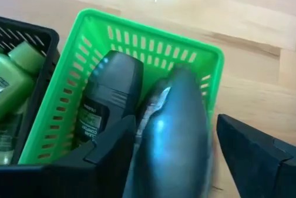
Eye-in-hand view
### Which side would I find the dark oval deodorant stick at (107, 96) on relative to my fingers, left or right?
Left.

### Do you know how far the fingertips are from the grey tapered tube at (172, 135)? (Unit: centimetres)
0.8 centimeters.

